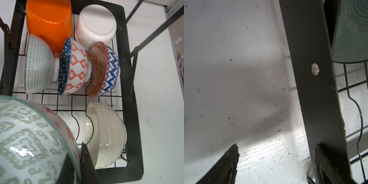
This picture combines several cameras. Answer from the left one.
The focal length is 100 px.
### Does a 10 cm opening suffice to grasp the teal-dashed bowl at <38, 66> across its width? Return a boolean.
True

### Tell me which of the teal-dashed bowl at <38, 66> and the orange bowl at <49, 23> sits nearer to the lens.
Pretty sure it's the teal-dashed bowl.

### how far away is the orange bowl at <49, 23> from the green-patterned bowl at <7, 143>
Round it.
20 cm or so.

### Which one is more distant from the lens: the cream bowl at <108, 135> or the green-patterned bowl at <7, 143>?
The cream bowl sits farther back.

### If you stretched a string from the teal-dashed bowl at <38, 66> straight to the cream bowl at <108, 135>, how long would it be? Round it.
Looks like 15 cm.

